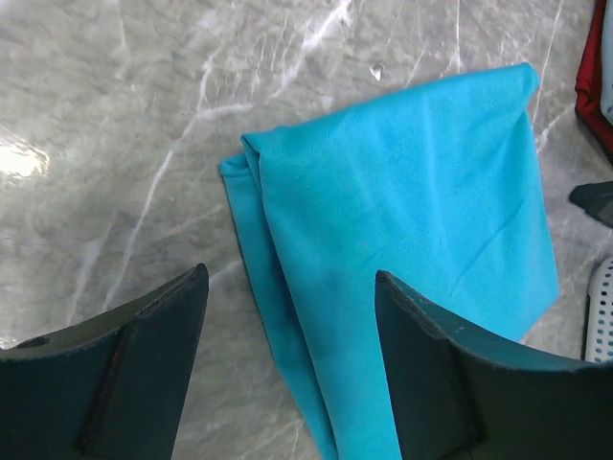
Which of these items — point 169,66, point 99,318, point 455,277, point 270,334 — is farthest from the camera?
point 455,277

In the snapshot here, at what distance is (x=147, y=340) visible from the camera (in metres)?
0.09

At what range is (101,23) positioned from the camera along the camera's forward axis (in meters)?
0.15

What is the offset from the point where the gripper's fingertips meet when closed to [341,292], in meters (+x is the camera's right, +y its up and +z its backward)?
(0.024, -0.013, -0.040)

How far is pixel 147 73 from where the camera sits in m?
0.16

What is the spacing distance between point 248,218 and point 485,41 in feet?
0.84

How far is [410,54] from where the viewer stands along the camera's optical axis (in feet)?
0.82

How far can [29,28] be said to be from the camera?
136 millimetres

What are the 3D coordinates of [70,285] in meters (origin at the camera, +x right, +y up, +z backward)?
(-0.093, -0.021, -0.147)

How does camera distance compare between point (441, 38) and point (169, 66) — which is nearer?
point (169, 66)

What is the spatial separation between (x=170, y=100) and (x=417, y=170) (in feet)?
0.44

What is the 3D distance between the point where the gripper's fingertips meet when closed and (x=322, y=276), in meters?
0.04

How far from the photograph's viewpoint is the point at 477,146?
9.58 inches

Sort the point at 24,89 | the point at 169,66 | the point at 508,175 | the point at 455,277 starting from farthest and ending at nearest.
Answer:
1. the point at 508,175
2. the point at 455,277
3. the point at 169,66
4. the point at 24,89

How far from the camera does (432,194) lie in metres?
0.22

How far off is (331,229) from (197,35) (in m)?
0.11

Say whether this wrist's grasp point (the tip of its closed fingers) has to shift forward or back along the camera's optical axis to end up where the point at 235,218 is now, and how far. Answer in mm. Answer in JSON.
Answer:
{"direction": "forward", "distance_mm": 34}

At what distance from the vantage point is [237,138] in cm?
18.4

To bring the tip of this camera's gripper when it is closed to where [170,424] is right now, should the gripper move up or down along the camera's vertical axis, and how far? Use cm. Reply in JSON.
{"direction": "down", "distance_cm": 3.9}

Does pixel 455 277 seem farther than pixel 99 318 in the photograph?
Yes

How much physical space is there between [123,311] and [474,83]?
0.776 feet

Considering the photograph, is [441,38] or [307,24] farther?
[441,38]

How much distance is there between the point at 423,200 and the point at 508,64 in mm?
198

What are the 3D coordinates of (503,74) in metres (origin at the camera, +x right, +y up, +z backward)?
(0.132, 0.105, -0.247)

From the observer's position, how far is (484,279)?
0.25 metres

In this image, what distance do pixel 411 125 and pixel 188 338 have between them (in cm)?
16.1

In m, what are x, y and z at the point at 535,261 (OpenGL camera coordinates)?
(0.168, -0.021, -0.270)
